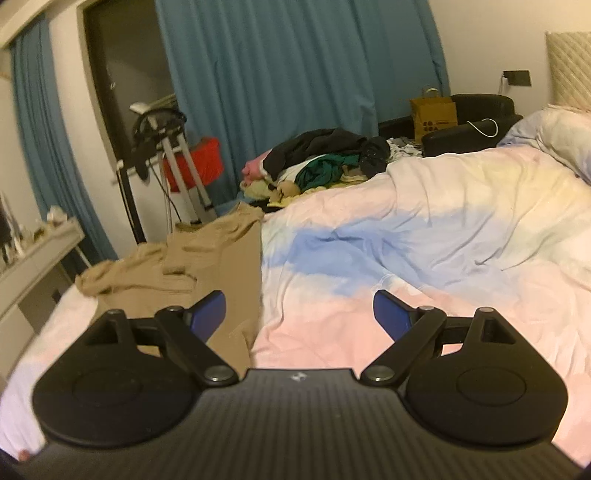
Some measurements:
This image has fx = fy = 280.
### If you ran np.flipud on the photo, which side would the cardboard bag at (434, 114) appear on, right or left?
right

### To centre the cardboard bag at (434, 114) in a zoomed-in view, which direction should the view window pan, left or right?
right

